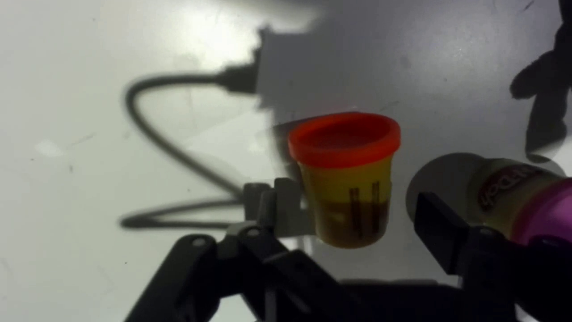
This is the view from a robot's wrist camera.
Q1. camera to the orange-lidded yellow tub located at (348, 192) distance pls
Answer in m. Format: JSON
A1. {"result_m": 0.144}

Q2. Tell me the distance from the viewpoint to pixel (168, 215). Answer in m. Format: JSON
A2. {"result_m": 0.193}

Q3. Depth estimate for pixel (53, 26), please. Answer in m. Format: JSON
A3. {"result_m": 0.162}

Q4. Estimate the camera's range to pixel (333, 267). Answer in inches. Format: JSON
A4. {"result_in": 8.1}

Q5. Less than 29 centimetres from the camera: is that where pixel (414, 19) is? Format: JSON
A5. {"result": true}

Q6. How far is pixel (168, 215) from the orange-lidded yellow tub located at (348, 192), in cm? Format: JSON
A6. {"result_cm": 11.0}

